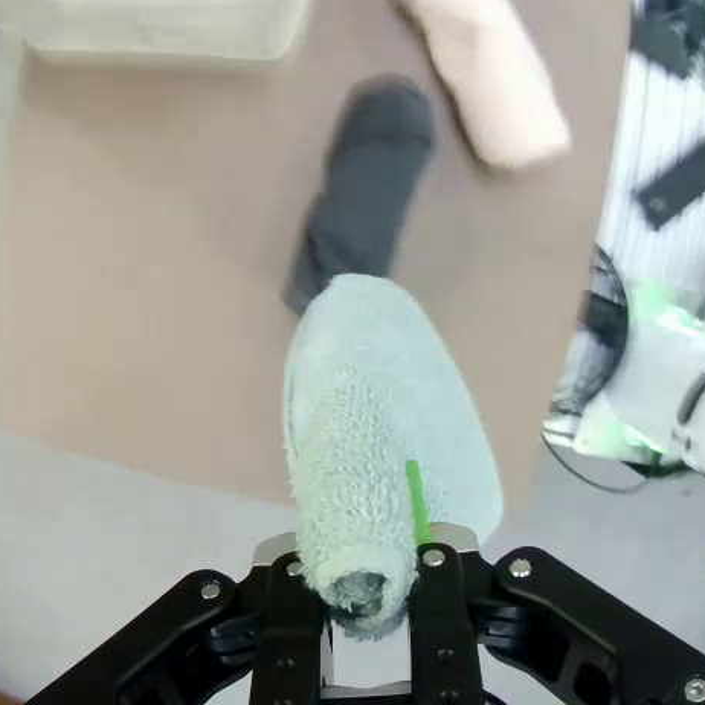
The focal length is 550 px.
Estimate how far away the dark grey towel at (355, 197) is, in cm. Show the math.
Physical size ≈ 6.7 cm
Opposite edges: (324, 186), (405, 215)
Size in pixels = sqrt((405 - 324)^2 + (215 - 186)^2) = 86 px
Depth = focal length * physical size / size in pixels = 550 * 6.7 / 86 = 42.8 cm
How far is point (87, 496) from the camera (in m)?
1.58
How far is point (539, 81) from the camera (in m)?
0.38
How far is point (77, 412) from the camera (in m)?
0.55
